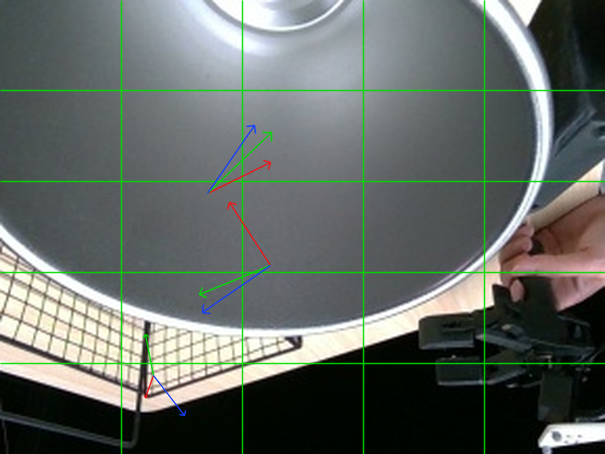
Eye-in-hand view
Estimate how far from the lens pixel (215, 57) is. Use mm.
112mm
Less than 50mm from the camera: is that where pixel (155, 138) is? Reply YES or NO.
NO
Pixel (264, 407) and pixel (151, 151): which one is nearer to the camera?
Pixel (151, 151)
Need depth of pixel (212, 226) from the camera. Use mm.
98mm
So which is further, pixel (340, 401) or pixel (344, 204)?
Pixel (340, 401)
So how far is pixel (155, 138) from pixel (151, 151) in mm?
3mm
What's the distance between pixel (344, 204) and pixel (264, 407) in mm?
1271mm
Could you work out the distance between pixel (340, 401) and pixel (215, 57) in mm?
1174mm
